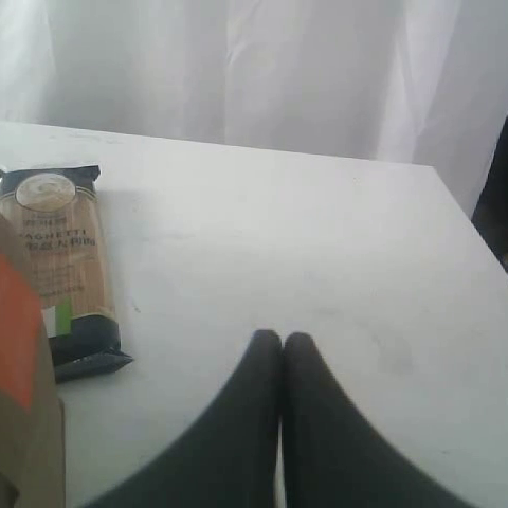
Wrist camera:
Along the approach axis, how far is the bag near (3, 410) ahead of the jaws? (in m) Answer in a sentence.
Only counting the approach direction, the bag near (3, 410) is forward of the fingertip plane by 0.07 m.
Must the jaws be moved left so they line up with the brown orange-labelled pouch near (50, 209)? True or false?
True
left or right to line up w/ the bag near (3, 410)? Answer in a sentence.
Relative to the end effector, the bag near (3, 410) falls on the left.
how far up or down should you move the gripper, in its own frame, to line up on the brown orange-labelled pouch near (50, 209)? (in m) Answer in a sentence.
The gripper's vertical error to the brown orange-labelled pouch near (50, 209), expressed in its own frame, is 0.07 m down.
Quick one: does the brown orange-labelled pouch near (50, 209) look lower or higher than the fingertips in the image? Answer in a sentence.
In the image, the brown orange-labelled pouch near (50, 209) appears higher than the fingertips.
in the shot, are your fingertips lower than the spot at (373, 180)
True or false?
True.
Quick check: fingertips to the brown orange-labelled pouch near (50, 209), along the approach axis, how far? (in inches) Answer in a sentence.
Ignoring sideways offset, the brown orange-labelled pouch near (50, 209) is ahead of the fingertips along the approach axis by 14 in.
